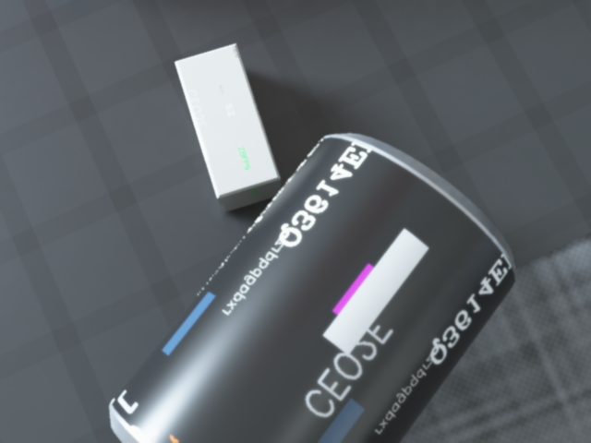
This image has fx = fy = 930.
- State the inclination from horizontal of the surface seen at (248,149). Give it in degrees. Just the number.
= 0
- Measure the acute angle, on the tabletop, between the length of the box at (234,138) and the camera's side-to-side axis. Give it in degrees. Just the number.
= 72
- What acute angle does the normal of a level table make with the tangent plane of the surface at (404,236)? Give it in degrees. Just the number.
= 87
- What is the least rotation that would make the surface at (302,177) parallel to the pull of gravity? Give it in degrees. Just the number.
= 30
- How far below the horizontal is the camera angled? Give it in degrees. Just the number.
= 77
